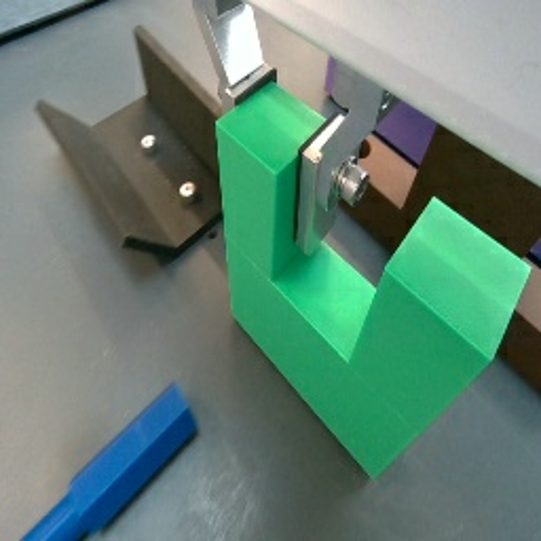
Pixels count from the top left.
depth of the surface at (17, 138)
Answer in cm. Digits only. 26.1
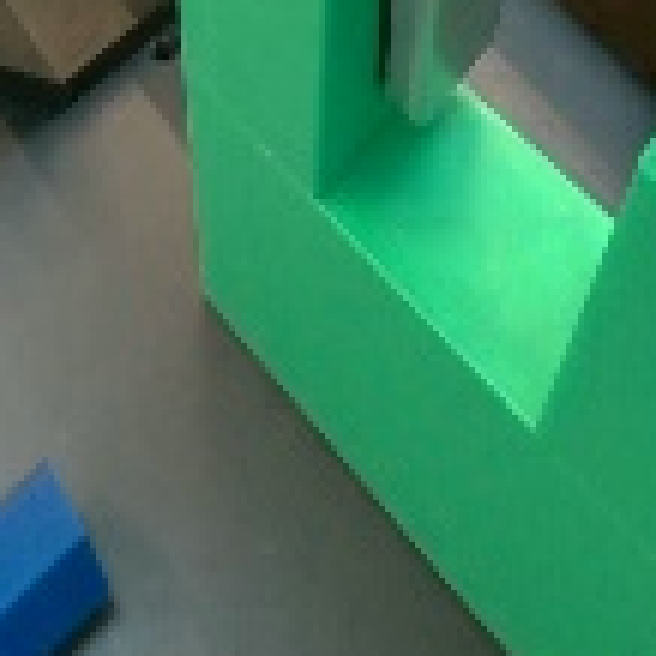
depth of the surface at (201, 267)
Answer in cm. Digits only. 19.5
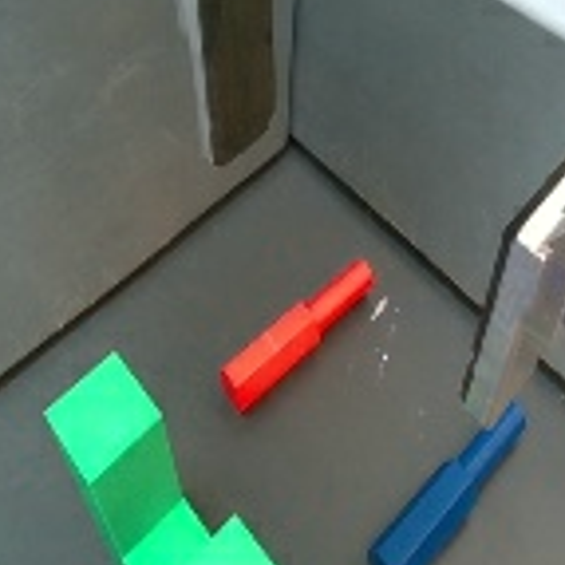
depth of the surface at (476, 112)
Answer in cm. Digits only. 35.5
